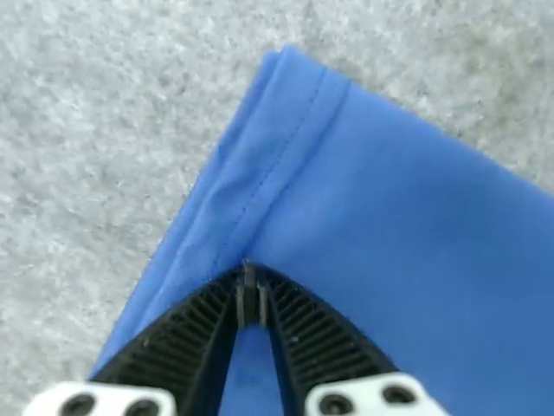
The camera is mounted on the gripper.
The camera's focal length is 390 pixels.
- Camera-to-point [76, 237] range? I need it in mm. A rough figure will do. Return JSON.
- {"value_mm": 119}
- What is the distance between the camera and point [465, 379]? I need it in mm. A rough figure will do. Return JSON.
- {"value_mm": 131}
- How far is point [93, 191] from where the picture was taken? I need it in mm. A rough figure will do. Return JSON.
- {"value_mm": 117}
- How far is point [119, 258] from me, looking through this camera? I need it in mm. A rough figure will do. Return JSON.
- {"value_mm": 121}
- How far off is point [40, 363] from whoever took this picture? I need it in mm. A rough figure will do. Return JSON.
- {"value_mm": 125}
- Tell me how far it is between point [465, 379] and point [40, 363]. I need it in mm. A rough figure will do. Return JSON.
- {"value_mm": 138}
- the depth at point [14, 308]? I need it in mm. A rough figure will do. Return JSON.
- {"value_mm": 122}
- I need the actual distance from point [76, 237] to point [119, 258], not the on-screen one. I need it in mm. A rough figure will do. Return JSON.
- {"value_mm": 14}
